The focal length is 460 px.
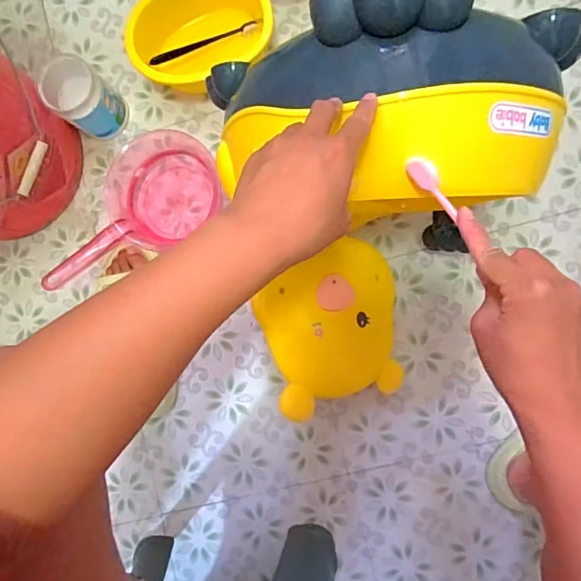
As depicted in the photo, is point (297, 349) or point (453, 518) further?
point (453, 518)

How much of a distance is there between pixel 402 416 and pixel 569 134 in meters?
0.494

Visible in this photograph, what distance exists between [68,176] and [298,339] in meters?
0.455

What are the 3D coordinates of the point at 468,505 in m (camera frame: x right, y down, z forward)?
(0.263, 0.317, 0.697)

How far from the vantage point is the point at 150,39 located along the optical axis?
2.194 ft

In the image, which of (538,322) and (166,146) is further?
(166,146)

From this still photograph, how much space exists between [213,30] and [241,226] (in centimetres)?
58.9

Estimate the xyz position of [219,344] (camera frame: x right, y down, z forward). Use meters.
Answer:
(-0.113, 0.085, 0.724)

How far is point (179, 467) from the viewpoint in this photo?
0.730 m

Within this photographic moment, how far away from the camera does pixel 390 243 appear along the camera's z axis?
70.8 cm

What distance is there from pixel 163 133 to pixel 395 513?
0.697 metres

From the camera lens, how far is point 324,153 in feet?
0.912

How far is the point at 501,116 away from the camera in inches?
14.17

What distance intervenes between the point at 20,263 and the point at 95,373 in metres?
0.645

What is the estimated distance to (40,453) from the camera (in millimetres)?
199

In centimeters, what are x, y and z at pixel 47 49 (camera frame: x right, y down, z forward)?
(-40.9, -40.7, 74.7)

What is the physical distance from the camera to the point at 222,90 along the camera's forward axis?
52.0 cm

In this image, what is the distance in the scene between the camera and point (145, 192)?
2.353 feet

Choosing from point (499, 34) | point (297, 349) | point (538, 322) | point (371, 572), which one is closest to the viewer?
point (538, 322)

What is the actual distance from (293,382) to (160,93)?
0.519 m

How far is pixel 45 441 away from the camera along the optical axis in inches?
7.93

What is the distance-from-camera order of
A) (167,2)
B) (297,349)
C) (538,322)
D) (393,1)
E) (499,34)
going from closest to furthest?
(538,322), (393,1), (499,34), (297,349), (167,2)

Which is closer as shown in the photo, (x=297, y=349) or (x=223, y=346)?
(x=297, y=349)
